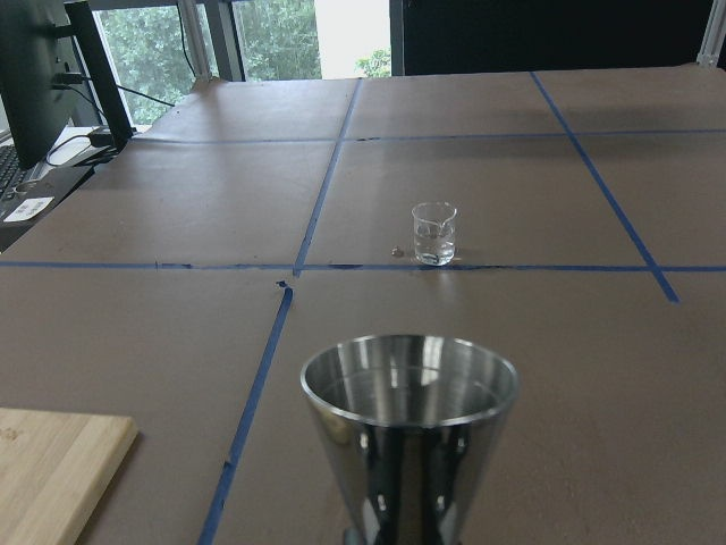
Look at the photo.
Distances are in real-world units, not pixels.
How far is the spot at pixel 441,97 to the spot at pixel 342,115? 22.5 cm
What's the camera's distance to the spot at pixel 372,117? 104.0 cm
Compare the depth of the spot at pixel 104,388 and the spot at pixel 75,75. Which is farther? the spot at pixel 75,75
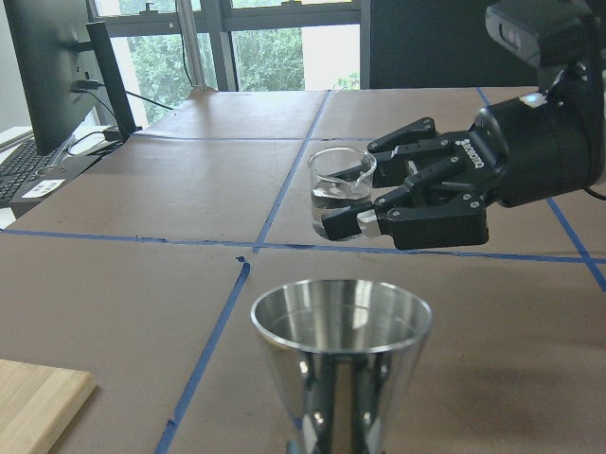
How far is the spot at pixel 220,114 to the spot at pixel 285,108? 16.6 cm
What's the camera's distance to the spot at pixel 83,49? 98.7 cm
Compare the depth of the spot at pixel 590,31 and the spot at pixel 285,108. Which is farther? the spot at pixel 285,108
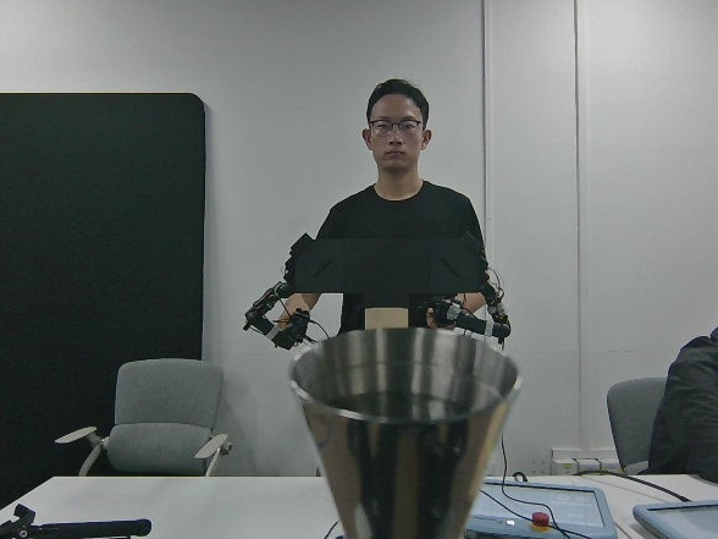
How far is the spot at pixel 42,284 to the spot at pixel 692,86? 300.6 cm
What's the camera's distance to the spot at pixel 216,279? 254.7 cm
